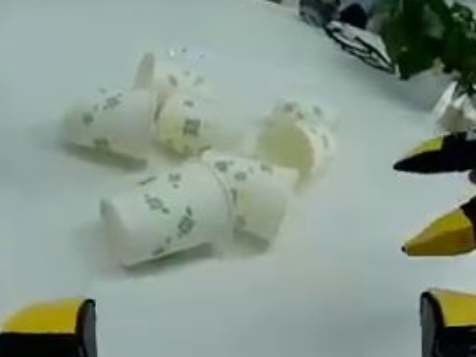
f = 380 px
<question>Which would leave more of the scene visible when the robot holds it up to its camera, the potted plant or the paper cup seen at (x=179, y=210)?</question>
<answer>the paper cup</answer>
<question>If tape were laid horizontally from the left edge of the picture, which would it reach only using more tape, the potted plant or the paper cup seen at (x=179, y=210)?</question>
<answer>the potted plant</answer>
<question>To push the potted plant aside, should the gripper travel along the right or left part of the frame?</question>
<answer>right</answer>
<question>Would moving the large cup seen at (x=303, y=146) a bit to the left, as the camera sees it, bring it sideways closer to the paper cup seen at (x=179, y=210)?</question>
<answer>yes</answer>
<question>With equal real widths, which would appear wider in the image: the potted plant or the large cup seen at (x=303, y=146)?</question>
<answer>the large cup</answer>
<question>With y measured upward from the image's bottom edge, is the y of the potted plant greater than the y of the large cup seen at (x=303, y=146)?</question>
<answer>yes</answer>
